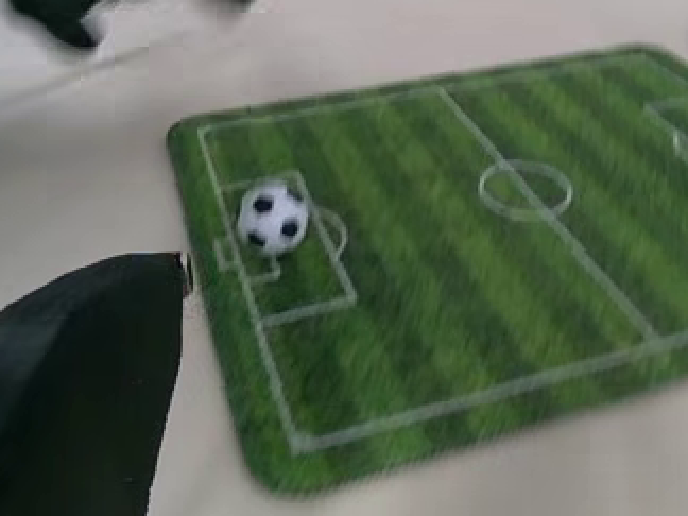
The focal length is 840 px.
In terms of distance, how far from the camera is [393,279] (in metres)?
0.258

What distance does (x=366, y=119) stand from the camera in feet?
1.117

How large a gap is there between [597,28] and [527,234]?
7.26 inches

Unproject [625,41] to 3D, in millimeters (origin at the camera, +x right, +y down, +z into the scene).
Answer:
(138, -106, 392)

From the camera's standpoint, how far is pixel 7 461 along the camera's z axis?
6.6cm

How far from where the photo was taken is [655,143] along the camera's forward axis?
31.2 centimetres

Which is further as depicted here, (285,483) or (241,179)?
(241,179)

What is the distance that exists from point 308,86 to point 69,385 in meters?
0.307

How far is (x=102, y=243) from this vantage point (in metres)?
0.285

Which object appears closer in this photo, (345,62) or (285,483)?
(285,483)

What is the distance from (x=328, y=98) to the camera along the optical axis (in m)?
0.358

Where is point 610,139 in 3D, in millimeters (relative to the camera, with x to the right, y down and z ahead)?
(105, -47, 318)

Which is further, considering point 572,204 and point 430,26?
point 430,26

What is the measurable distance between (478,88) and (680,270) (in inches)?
5.55

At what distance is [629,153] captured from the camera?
30.8 centimetres

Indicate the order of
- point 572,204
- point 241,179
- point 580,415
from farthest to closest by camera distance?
1. point 241,179
2. point 572,204
3. point 580,415

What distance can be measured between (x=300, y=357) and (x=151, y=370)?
142mm

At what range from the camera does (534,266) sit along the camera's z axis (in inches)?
10.16

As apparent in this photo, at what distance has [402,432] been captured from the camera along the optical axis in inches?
8.26

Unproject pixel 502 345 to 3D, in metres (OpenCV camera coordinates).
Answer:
(0.044, 0.024, 0.231)

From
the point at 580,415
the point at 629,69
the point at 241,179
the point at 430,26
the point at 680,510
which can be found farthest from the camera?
the point at 430,26

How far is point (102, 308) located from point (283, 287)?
176 millimetres

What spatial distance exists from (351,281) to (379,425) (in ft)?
0.192
